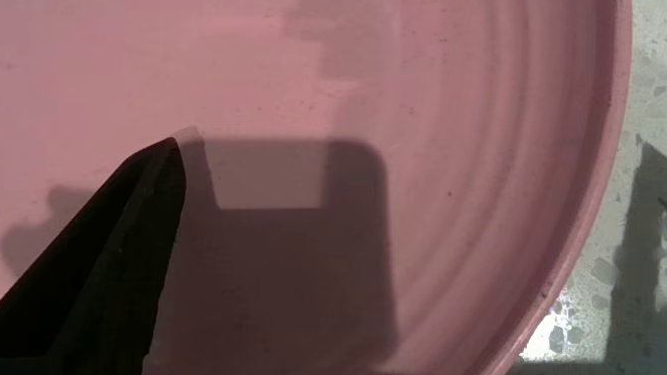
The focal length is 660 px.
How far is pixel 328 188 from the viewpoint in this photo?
138mm

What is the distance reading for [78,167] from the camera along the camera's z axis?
14.4cm

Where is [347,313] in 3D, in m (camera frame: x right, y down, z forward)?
(0.003, 0.025, 0.133)

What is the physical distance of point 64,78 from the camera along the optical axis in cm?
14.7

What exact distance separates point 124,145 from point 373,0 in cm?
6.2

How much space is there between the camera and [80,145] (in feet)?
0.476

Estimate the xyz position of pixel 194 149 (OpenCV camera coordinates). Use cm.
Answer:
(-2.9, -0.8, 14.3)

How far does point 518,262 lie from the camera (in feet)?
0.388

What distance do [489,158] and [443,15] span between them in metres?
0.033

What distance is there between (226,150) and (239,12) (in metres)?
0.031

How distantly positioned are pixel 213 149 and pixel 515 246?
66mm

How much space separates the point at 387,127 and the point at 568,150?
3.8cm

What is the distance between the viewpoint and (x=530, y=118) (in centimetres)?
12.7

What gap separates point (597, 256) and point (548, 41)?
0.046 metres

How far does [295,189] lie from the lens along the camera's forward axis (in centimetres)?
13.9

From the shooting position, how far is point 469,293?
0.407ft

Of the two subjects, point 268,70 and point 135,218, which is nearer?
point 135,218

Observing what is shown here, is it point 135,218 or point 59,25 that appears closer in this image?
point 135,218

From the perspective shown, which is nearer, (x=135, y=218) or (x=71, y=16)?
(x=135, y=218)

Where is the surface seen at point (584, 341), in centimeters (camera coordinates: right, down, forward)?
(5.2, 3.2, 13.2)

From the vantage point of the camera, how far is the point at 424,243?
13.2cm
